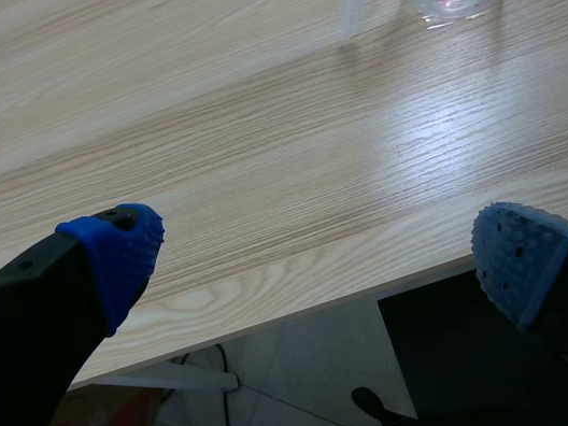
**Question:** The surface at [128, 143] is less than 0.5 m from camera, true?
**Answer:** Yes

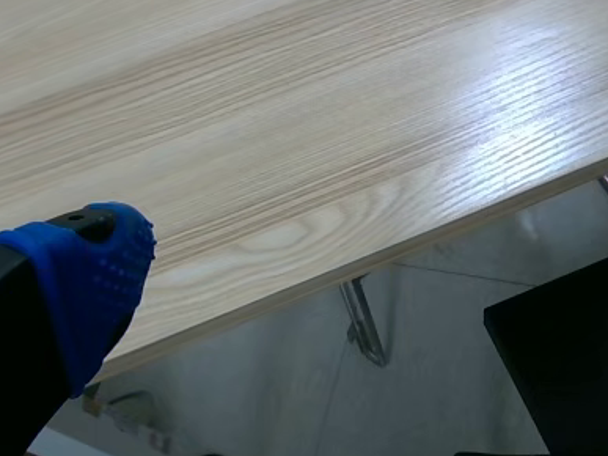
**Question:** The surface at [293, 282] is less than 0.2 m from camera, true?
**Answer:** No

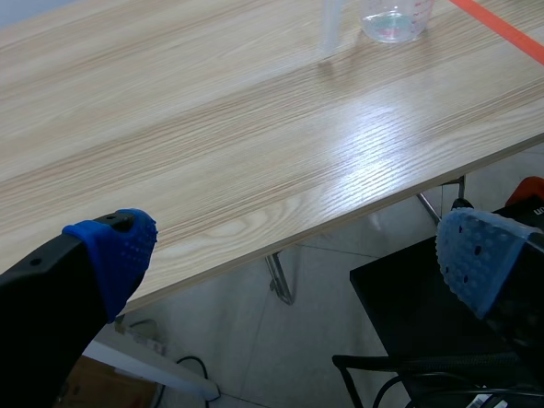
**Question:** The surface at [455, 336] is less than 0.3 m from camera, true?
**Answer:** No

